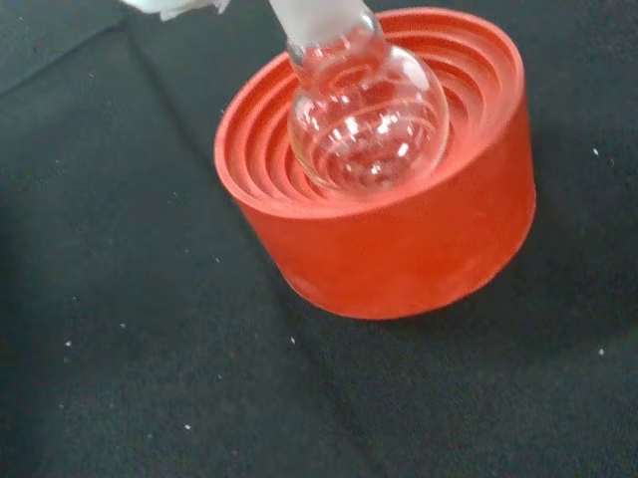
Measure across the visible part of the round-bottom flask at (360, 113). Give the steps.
Actual span ~ 4.8 cm
Endpoints: (295, 155), (430, 70)
Span in pixels = sqrt((430 - 295)**2 + (155 - 70)**2) = 160 px
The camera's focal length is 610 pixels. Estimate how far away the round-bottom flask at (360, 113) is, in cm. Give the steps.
Distance from the camera = focal length * actual span / span in pixels = 610 * 4.8 / 160 = 18.3 cm
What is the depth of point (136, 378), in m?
0.21
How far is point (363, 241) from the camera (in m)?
0.16
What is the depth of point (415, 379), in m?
0.17
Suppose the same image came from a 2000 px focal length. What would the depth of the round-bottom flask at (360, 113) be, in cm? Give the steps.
Distance from the camera = focal length * actual span / span in pixels = 2000 * 4.8 / 160 = 60.0 cm
